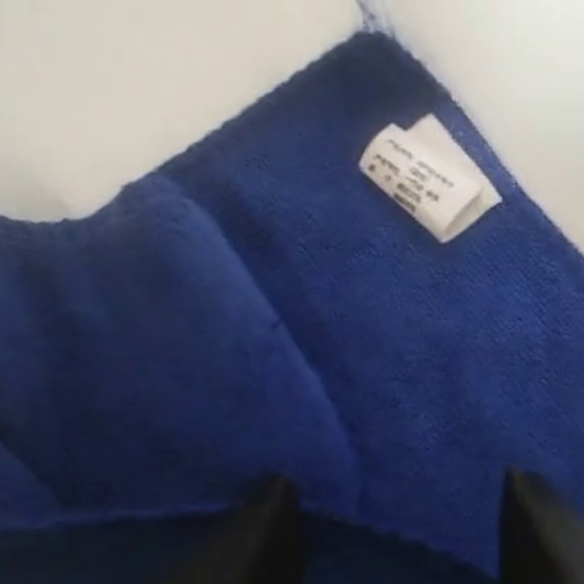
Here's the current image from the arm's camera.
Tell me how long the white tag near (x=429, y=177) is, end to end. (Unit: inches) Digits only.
1.1

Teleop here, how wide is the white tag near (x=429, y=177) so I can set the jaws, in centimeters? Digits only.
1.8

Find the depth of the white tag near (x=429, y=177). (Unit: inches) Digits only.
5.9

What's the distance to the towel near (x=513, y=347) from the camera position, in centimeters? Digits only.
14.3

